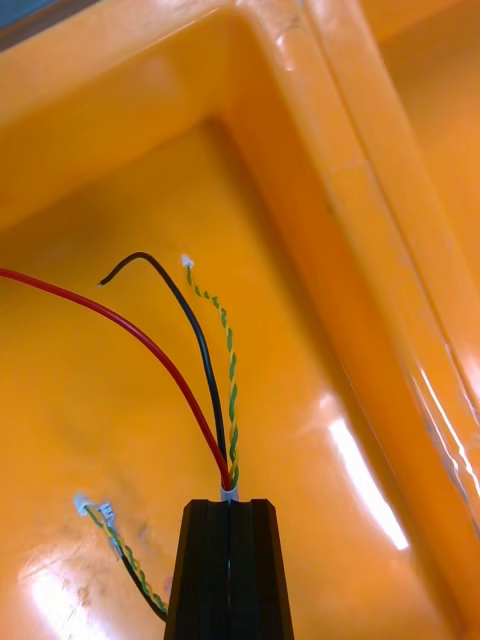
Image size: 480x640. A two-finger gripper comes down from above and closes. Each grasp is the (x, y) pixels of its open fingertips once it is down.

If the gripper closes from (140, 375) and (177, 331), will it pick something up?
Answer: Yes

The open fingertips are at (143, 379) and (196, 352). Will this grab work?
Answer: Yes

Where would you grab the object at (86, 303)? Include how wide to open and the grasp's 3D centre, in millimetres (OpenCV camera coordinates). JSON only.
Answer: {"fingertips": [[133, 366], [172, 324]], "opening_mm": 27, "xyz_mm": [-36, 12, 182]}

